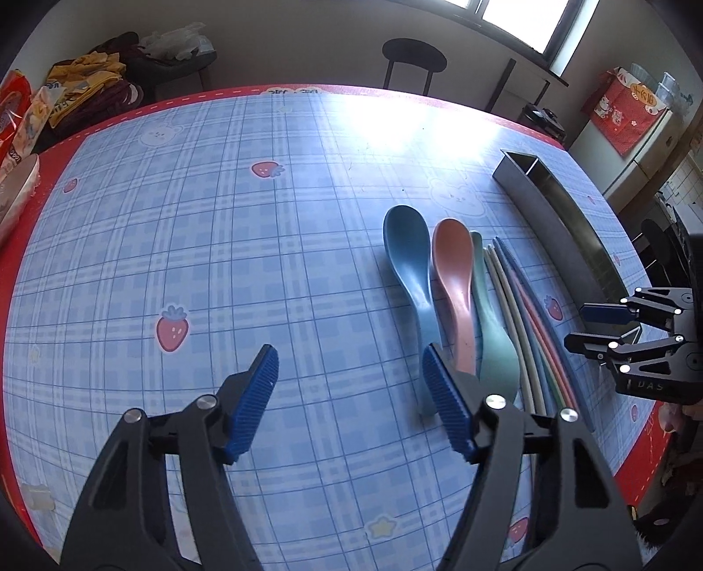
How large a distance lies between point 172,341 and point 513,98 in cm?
177.2

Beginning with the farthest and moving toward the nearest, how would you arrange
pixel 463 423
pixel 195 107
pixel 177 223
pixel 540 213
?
pixel 195 107
pixel 540 213
pixel 177 223
pixel 463 423

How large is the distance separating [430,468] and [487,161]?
0.367 metres

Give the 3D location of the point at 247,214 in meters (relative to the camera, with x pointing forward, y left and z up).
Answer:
(0.198, 0.082, 0.053)

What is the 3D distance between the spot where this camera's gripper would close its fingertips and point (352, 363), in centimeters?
3.2

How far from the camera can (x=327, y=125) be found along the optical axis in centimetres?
28.0

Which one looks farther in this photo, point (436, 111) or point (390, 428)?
point (436, 111)

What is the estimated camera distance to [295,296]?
173mm

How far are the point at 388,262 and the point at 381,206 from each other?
0.190 ft

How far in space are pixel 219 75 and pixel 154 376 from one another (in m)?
1.116

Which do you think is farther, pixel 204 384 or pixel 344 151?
pixel 344 151

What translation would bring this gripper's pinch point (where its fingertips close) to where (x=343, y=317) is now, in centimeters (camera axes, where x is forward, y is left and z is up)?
(4.2, 0.5, 1.2)

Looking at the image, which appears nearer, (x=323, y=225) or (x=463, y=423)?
(x=463, y=423)

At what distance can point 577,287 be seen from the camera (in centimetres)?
21.8

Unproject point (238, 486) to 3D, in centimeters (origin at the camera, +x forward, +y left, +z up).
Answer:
(11.0, 6.3, -11.5)

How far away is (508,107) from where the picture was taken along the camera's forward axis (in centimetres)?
113.7

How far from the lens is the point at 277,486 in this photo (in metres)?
0.115

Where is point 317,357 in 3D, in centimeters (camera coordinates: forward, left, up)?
(15.7, 2.1, -4.5)

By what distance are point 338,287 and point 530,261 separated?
204 mm

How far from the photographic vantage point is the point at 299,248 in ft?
0.628

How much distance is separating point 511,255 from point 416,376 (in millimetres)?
156

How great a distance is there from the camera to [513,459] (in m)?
0.047

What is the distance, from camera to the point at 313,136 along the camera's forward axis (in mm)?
264

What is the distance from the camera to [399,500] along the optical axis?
0.397ft

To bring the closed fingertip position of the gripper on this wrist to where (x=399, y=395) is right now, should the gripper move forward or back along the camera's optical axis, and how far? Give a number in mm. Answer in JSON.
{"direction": "forward", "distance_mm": 24}

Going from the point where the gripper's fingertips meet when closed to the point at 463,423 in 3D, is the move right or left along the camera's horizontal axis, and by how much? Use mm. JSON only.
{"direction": "right", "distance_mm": 33}

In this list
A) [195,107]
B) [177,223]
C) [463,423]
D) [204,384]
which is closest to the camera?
[463,423]
